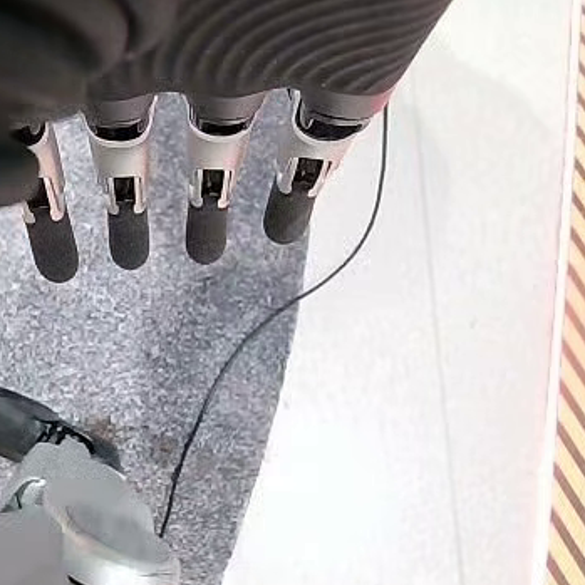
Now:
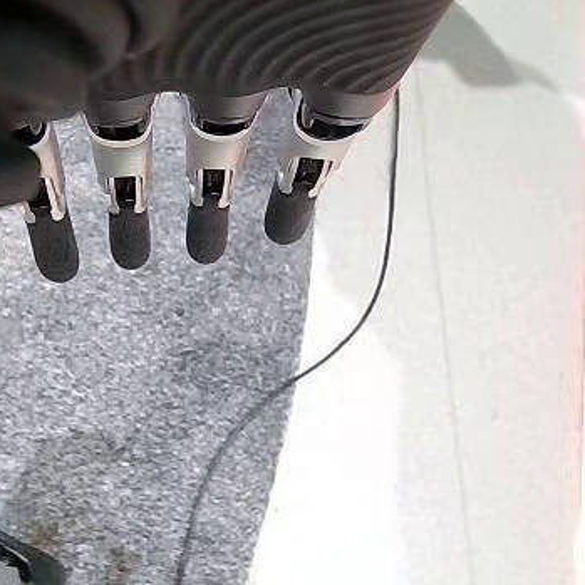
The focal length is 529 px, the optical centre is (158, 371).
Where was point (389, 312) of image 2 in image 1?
[382, 238]
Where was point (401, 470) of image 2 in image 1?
[390, 370]
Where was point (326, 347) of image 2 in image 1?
[326, 270]
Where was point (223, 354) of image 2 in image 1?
[237, 279]
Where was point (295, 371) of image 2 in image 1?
[300, 291]
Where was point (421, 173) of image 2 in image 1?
[410, 111]
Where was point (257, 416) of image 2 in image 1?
[267, 329]
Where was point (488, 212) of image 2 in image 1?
[471, 144]
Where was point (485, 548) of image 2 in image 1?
[461, 433]
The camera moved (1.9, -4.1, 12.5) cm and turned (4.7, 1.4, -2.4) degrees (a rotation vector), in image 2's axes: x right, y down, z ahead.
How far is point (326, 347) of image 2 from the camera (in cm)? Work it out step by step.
Same point in image 1: (326, 270)
Lens distortion: small
Without the rotation = (326, 270) rotated by (-4.7, -1.4, 2.4) degrees = (313, 322)
Parallax in y = 322 − 347 = -25 px
Pixels from centre = 322 − 371 = -49 px
Depth = (focal length × move down − pixels from centre × move ahead) ÷ parallax = (529 × (-4.1) − (-49) × 12.5) ÷ (-25) = (-2168.9 − (-612.5)) ÷ (-25) = -1556.4 ÷ (-25) = 62.3 cm
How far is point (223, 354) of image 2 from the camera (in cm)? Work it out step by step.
Same point in image 1: (237, 279)
Lens distortion: small
Without the rotation = (237, 279) rotated by (-4.7, -1.4, 2.4) degrees = (226, 326)
Parallax in y = 326 − 354 = -28 px
Pixels from centre = 326 − 371 = -45 px
Depth = (focal length × move down − pixels from centre × move ahead) ÷ parallax = (529 × (-4.1) − (-45) × 12.5) ÷ (-28) = (-2168.9 − (-562.5)) ÷ (-28) = -1606.4 ÷ (-28) = 57.4 cm
